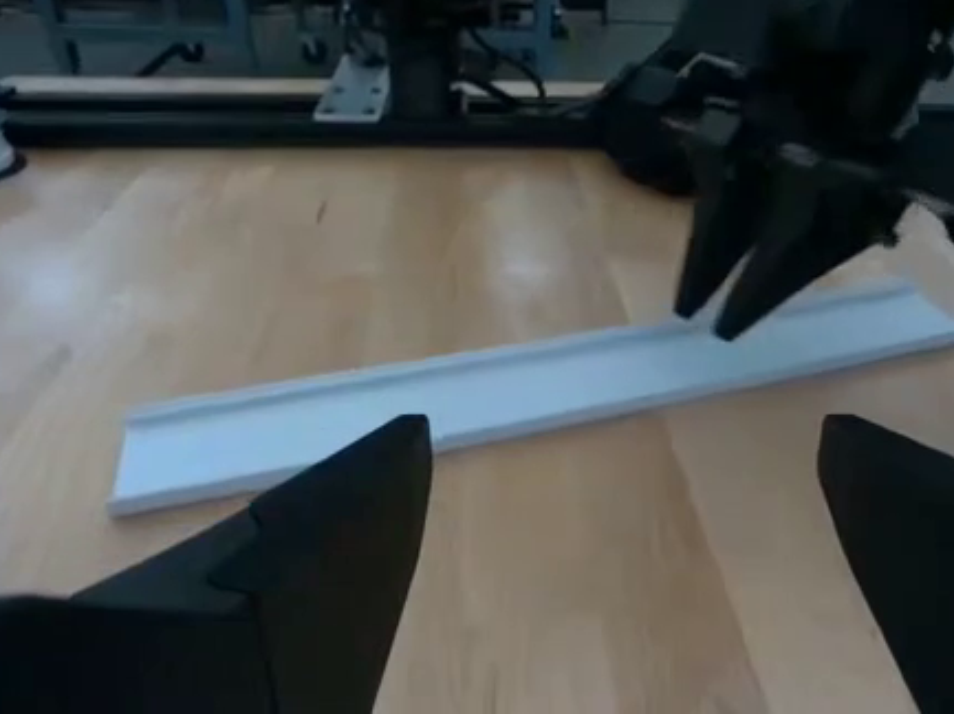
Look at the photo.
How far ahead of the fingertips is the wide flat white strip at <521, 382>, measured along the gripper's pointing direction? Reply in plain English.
The forward offset of the wide flat white strip at <521, 382> from the gripper's fingertips along the gripper's axis is 19.6 cm.
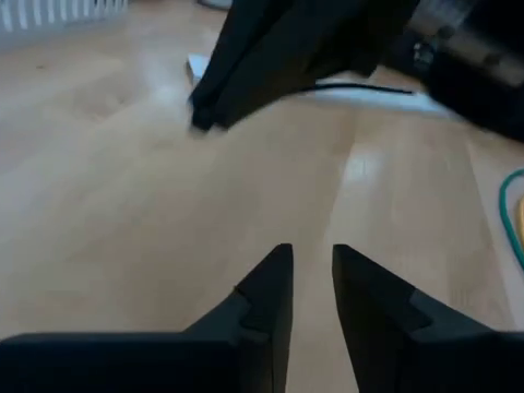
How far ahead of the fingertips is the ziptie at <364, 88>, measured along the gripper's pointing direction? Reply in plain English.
The forward offset of the ziptie at <364, 88> from the gripper's fingertips along the gripper's axis is 36.9 cm.
